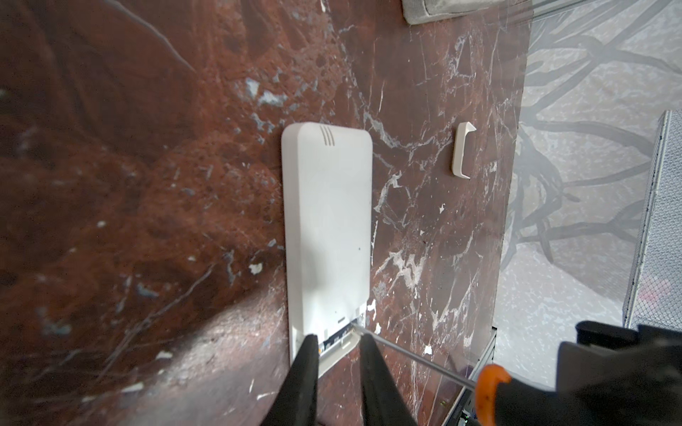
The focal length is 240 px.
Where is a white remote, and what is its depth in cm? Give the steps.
Pixel: (327, 221)
Endpoints: (326, 124), (333, 366)
Apparent size = √((333 - 326)² + (366 - 124)²) = 242 px
Actual size ≈ 12.5 cm
Distance = focal length × actual size / apparent size = 240 × 12.5 / 242 = 12.4 cm
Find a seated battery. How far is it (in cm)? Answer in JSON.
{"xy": [334, 341], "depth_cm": 13.4}
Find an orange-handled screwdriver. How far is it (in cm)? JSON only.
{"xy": [493, 387], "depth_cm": 7.6}
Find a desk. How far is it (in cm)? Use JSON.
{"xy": [147, 185], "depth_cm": 7.9}
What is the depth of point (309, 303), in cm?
11.5
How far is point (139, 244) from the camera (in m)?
0.079
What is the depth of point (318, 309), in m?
0.119
